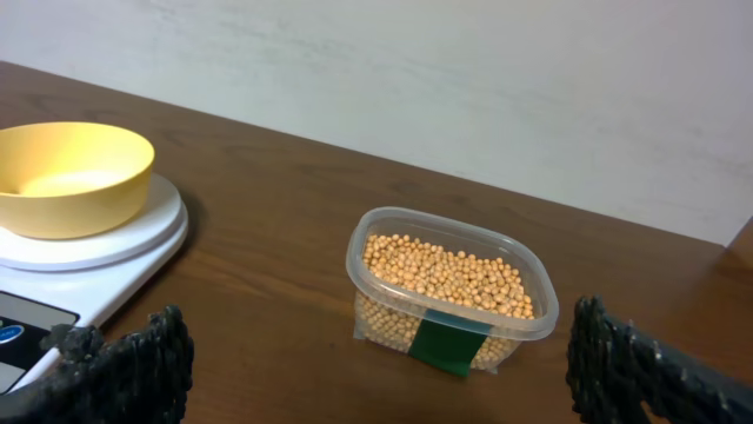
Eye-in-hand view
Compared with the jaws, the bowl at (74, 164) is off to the left.
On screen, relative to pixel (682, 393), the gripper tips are higher.
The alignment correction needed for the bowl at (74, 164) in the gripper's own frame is 259 mm left and 28 mm down.
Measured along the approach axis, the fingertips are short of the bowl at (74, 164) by 239 mm.
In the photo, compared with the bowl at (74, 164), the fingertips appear lower.
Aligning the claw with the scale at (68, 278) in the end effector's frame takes 218 mm left and 85 mm down.
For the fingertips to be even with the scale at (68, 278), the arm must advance 152 mm.
